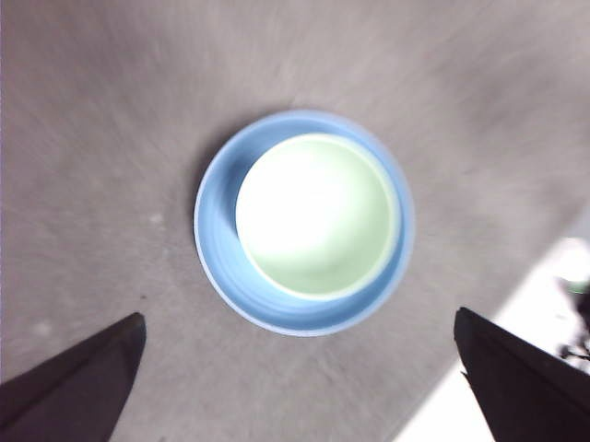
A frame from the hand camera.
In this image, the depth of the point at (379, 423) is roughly forty centimetres.
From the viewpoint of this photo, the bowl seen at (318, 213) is forty centimetres away.
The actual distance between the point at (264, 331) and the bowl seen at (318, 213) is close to twelve centimetres.
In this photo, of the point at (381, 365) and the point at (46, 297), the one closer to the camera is the point at (46, 297).
